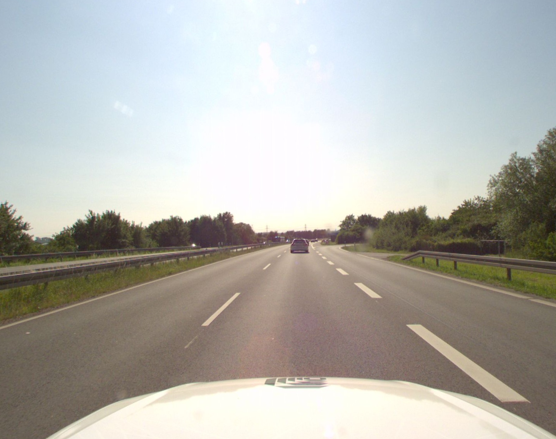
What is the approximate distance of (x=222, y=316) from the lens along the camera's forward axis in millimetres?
7317

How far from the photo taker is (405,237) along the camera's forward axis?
49.6 metres

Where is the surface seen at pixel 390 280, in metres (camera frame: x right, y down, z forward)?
(3.95, 2.12, 13.02)

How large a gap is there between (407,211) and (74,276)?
177 ft

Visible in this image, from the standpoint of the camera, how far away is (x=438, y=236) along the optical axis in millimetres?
46433

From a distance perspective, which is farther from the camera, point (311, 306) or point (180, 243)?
point (180, 243)

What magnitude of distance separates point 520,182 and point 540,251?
42.6 ft

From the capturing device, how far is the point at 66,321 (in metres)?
7.18

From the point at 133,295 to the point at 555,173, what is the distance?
32395mm

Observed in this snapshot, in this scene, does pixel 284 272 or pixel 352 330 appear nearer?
pixel 352 330

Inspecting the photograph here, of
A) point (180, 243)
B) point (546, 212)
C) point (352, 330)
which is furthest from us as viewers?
point (180, 243)

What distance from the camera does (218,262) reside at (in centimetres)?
2473

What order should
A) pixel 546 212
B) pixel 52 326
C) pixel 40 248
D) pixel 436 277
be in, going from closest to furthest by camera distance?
pixel 52 326 → pixel 436 277 → pixel 546 212 → pixel 40 248

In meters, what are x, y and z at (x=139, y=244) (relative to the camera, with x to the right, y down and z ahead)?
(-20.78, 3.74, 57.13)

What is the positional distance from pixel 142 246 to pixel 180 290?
4946 centimetres

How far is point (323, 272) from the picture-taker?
53.0 ft

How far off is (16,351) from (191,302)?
4.04 m

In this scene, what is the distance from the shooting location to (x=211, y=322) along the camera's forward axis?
6884 millimetres

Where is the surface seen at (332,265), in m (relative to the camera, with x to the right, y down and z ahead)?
(3.05, 2.52, 20.64)

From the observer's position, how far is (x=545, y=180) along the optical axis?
29338 mm

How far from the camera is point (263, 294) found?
10266 millimetres

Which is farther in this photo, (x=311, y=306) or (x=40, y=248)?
(x=40, y=248)

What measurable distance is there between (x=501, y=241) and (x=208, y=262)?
29596 mm
